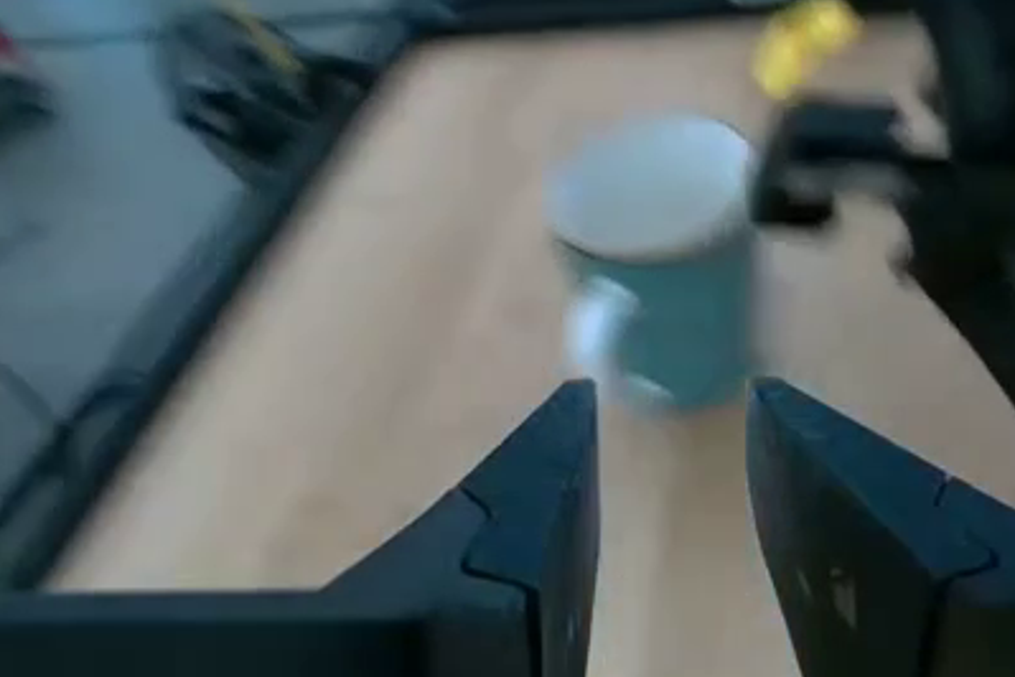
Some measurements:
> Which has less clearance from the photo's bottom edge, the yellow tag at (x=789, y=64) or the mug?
The mug
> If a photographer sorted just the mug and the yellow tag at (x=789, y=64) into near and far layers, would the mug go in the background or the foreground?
The foreground
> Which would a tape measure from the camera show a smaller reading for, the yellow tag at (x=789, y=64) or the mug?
The mug
